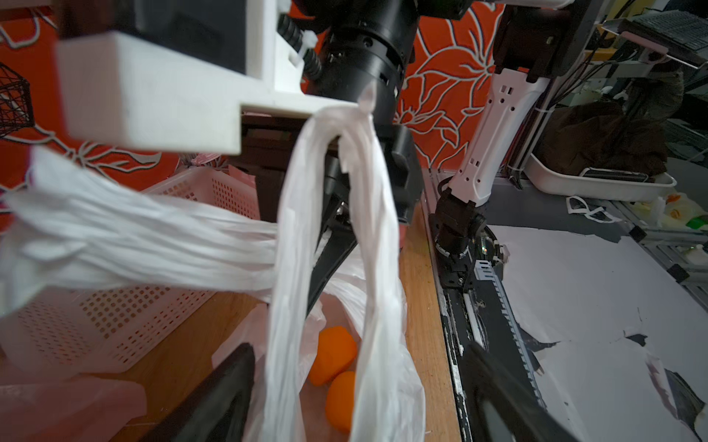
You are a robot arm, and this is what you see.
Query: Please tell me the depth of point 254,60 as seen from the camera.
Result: 0.072 meters
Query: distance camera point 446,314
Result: 0.447 meters
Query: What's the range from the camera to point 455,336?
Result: 0.419 meters
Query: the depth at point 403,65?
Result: 0.159 meters
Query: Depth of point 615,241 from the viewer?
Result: 0.582 meters
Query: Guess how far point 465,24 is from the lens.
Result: 0.561 meters
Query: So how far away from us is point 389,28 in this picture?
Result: 0.147 meters
